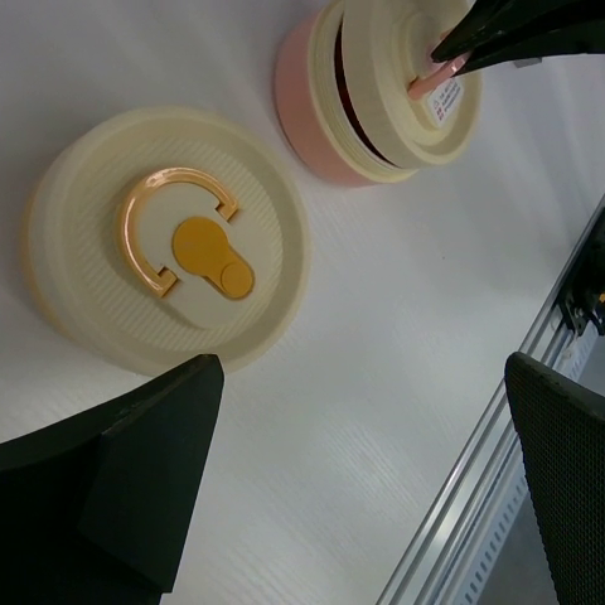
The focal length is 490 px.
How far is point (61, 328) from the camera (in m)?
0.227
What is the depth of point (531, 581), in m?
0.553
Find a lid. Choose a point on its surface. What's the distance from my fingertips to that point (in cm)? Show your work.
Where the fingertips would meet: at (358, 366), depth ≈ 14.9 cm
Lid: at (168, 242), depth ≈ 20.0 cm
Ahead = object depth − fingertip depth = 20.0 − 14.9 = 5.1 cm
Right of the fingertips ≈ -7.7 cm
Down from the fingertips ≈ -4.4 cm
Total distance = √(ahead² + right² + down²) = √(5.1² + (-7.7)² + (-4.4)²) = 10.2 cm
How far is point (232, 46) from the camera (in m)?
0.288
